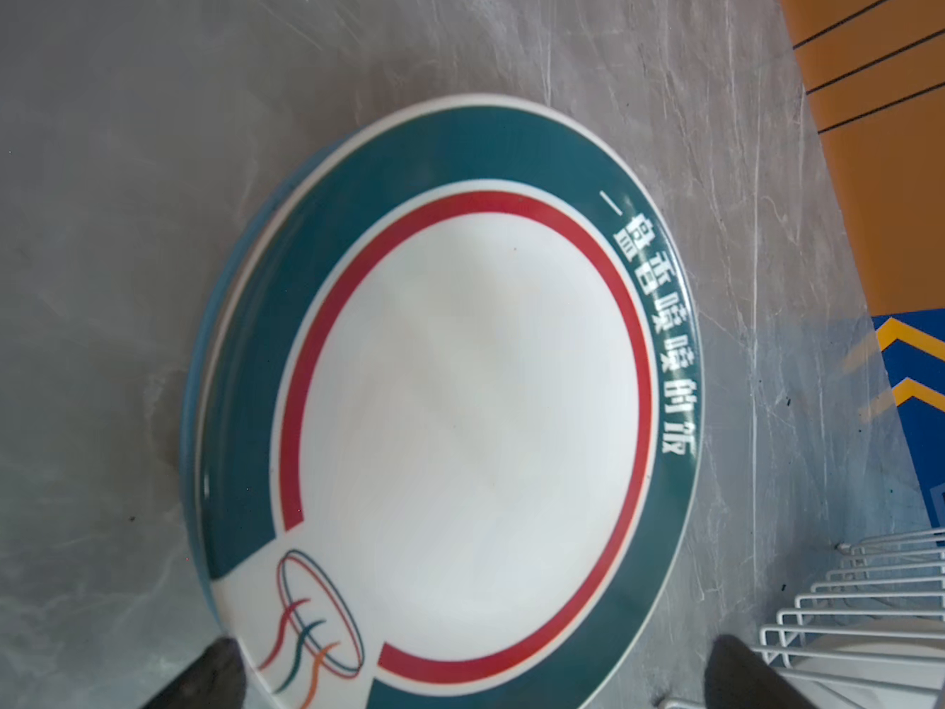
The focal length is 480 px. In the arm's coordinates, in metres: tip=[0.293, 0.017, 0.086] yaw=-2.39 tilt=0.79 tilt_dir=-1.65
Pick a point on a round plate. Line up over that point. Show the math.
Round plate: pixel (446, 393)
Where the gripper would land: (355, 582)
Gap right in the image ≈ 0.031 m
Gap up in the image ≈ 0.053 m
Image right, in the arm's axes = (cos(yaw), sin(yaw)) = (cos(-2.39), sin(-2.39)) = (-0.731, -0.683)
Image up, in the arm's axes = (-sin(yaw), cos(yaw)) = (0.683, -0.731)
Move = gap right × image right + gap up × image up = 0.031 × (-0.731, -0.683) + 0.053 × (0.683, -0.731) = (0.014, -0.060) m
Goal = tip + move = (0.293, 0.017) + (0.014, -0.060) = (0.307, -0.043) m
Length of the move = √(0.014² + (-0.060)²) = 0.062 m
Already lined up (within 0.02 m)? 0.062 ≥ 0.02, so no
